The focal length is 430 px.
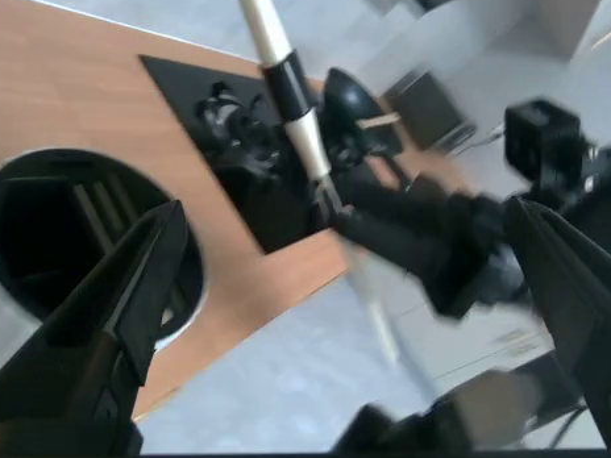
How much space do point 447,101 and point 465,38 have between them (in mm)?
245

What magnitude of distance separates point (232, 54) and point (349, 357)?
5.181 ft

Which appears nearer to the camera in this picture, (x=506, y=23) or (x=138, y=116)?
(x=138, y=116)

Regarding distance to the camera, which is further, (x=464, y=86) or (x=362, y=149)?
(x=464, y=86)

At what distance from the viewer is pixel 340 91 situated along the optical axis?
40.32 inches

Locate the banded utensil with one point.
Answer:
[290, 98]

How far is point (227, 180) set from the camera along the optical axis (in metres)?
0.746

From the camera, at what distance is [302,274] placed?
0.775 metres

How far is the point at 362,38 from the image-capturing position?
1.244m

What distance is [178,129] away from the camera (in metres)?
0.718

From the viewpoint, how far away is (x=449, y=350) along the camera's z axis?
2.170 metres

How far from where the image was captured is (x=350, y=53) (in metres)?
1.275

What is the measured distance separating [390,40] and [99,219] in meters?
1.285

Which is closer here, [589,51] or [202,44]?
[202,44]

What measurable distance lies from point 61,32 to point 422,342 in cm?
208.6

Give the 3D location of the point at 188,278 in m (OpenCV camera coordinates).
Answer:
(-0.079, 0.033, 0.290)

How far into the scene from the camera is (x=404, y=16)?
1.248 metres

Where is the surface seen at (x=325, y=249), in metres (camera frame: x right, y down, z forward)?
(0.044, 0.041, 0.877)
